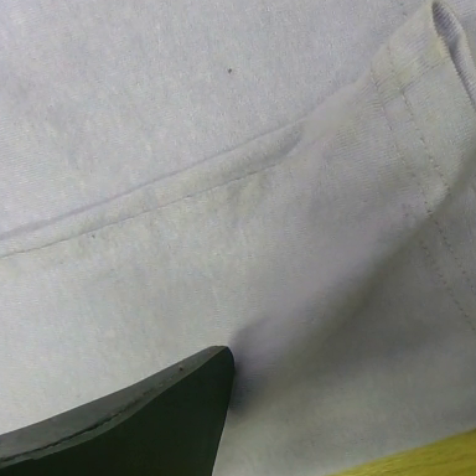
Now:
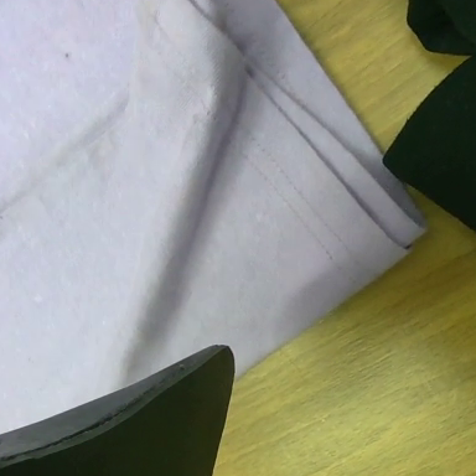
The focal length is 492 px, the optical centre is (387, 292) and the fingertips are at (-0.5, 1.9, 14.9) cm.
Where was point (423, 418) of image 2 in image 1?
out of view
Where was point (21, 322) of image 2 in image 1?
[80, 354]
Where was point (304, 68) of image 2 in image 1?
out of view
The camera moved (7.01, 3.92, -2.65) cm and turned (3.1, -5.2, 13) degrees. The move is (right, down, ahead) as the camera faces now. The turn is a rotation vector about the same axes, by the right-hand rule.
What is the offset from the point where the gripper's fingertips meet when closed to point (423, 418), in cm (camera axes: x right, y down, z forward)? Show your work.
Match in image 1: out of view, so can't triangulate
Estimated depth ≈ 18.7 cm
Right of the camera = (x − centre x) × depth ÷ focal length = (423 − 387) × 18.7 ÷ 492 = 1.4 cm
Down from the camera = (y − centre y) × depth ÷ focal length = (418 − 292) × 18.7 ÷ 492 = 4.8 cm
Offset = (right, down, depth) − fingertips = (1.4, 4.8, 18.7) − (-0.5, 1.9, 14.9) = (1.9, 2.9, 3.8) cm
Would closing now pinch that exact spot? no
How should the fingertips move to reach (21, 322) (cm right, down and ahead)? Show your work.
Match in image 1: (80, 354)
Lens distortion: small
With the camera's turn undone = (80, 354) rotated by (-3.1, 5.2, -13) degrees = (159, 438)
Parallax in x = 159 − 21 = 138 px
Pixels from centre = 159 − 387 = -228 px
Depth = (focal length × move right − pixels from centre × move ahead) ÷ parallax = (492 × 7.01 − (-228) × (-2.65)) ÷ 138 = (3448.92 − 604.2) ÷ 138 = 2844.72 ÷ 138 = 20.6 cm
Right of the camera ≈ -15.6 cm
Down from the camera ≈ 1.3 cm
Offset = (right, down, depth) − fingertips = (-15.6, 1.3, 20.6) − (-0.5, 1.9, 14.9) = (-15.1, -0.6, 5.7) cm
Would closing now pinch that exact spot? no
